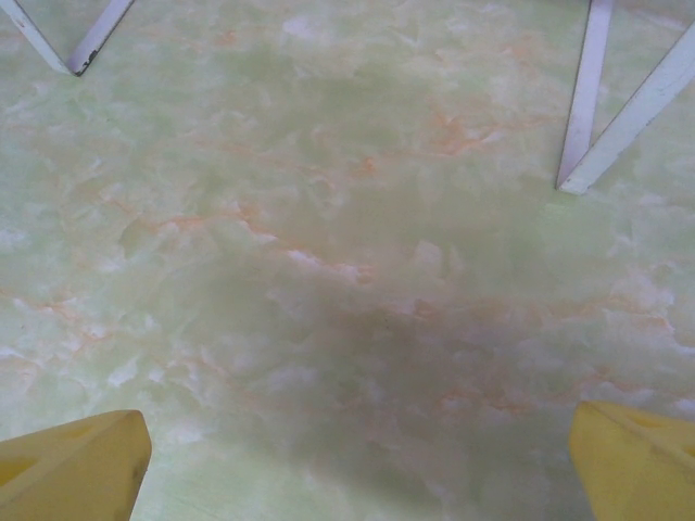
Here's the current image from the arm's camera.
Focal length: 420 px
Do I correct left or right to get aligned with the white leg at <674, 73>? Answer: right
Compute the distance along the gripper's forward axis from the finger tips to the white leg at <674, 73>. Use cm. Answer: 7.7
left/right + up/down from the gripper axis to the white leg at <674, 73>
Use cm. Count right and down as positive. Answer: 10.1, -7.1
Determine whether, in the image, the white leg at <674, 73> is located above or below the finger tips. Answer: above
